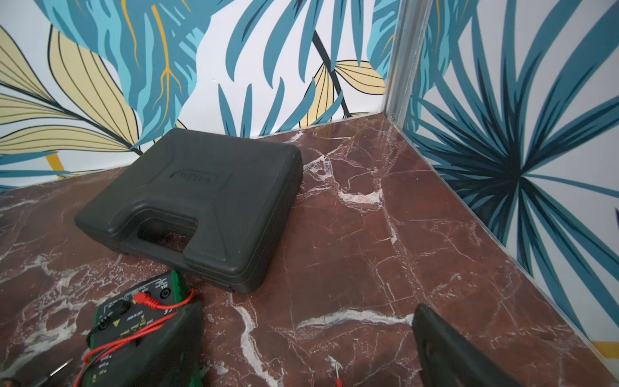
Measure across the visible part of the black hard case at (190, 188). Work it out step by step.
Real span ≈ 18.5 cm
Edges: (165, 264), (210, 133)
Span in the image = √((210 − 165)² + (264 − 133)²) = 139 px
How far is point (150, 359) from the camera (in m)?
0.07
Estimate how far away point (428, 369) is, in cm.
8.4
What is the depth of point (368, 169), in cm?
36.0
